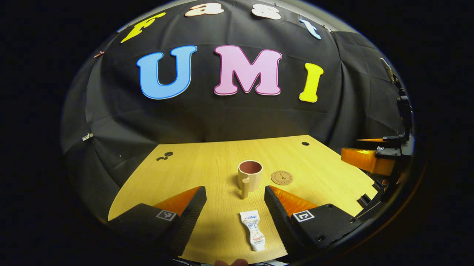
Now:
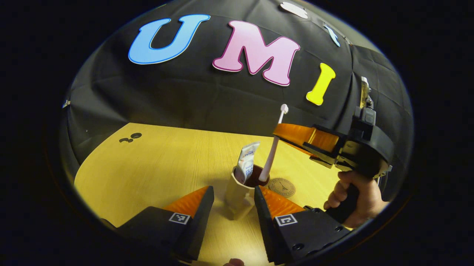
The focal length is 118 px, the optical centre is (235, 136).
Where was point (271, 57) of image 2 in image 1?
[259, 73]
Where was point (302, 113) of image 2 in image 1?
[301, 112]
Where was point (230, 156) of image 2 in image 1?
[242, 159]
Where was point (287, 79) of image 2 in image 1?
[277, 88]
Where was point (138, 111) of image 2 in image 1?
[164, 134]
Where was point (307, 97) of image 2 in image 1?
[301, 98]
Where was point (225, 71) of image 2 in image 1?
[226, 95]
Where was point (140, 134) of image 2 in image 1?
[171, 152]
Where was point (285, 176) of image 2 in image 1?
[287, 169]
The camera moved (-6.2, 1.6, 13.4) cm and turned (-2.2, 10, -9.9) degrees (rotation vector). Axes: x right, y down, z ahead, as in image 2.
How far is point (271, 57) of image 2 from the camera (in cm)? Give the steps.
Match in image 1: (259, 73)
Lens distortion: too large to triangulate
Estimated depth ≈ 37.3 cm
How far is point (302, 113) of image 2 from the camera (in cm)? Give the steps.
Match in image 1: (301, 112)
Lens distortion: too large to triangulate
Estimated depth ≈ 57.3 cm
